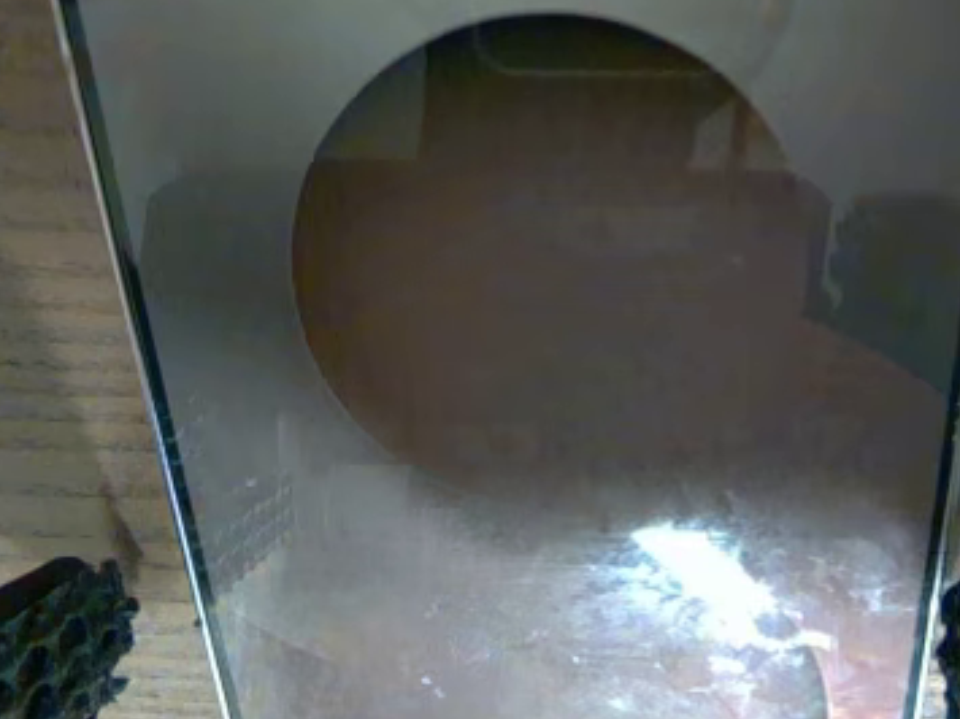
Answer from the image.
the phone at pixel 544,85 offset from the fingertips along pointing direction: 0.7 centimetres.
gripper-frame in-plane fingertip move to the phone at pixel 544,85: Right: 0.2 centimetres / up: 5.5 centimetres.
